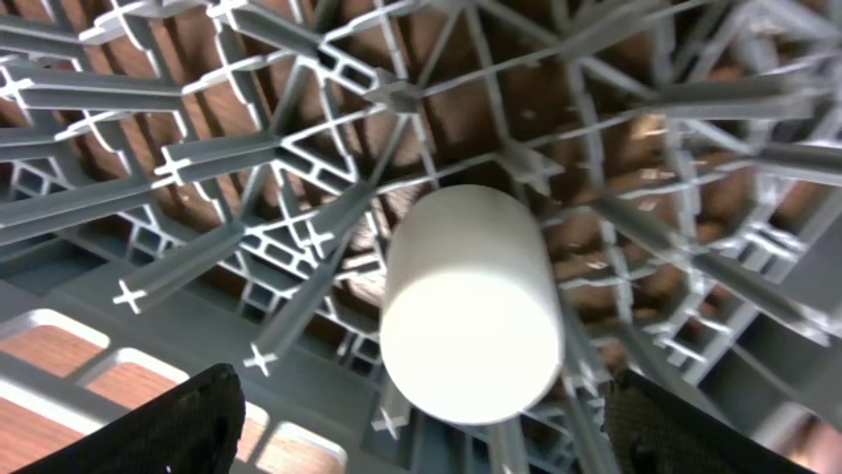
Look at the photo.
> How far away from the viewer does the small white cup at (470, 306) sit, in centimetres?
13 centimetres.
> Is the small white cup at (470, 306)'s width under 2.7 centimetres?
No.
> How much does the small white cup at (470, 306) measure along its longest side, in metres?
0.09 metres.
